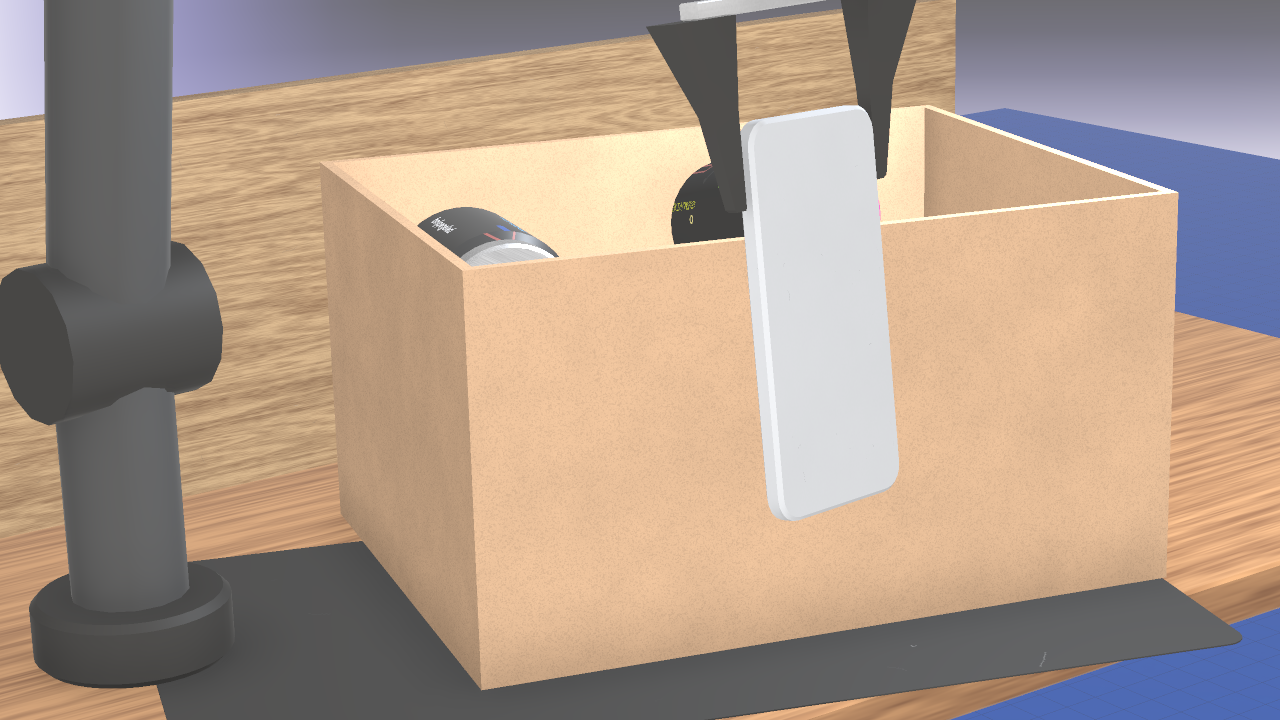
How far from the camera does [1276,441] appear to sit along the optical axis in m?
1.680

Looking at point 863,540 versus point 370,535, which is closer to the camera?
point 863,540

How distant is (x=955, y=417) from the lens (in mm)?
1371

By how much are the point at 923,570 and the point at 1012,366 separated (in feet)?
0.393

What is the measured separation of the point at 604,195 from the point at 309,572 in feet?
0.976

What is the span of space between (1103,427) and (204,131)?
0.698 metres

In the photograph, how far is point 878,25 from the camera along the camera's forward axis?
36.99 inches

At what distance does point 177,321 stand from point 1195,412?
75.3cm

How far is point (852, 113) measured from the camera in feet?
3.060

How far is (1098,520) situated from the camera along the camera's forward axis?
4.656 ft

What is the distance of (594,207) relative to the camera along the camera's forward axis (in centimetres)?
158.7

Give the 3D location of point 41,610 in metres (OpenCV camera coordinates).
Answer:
(-0.311, 0.130, 1.342)

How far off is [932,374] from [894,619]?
0.448 feet

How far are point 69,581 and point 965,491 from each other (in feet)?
1.584

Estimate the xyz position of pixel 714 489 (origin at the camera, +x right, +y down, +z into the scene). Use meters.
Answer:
(0.038, 0.067, 1.332)

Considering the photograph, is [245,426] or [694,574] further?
[245,426]

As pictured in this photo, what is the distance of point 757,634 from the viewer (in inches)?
53.63

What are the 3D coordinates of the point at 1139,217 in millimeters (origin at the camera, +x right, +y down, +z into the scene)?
(267, -76, 1380)

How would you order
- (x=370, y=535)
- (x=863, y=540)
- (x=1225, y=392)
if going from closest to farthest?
1. (x=863, y=540)
2. (x=370, y=535)
3. (x=1225, y=392)

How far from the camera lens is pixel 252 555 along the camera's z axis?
1.517 m

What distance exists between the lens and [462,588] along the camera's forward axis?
132.7cm

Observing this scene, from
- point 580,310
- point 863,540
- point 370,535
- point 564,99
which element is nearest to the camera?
point 580,310

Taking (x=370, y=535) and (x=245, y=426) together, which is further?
(x=245, y=426)
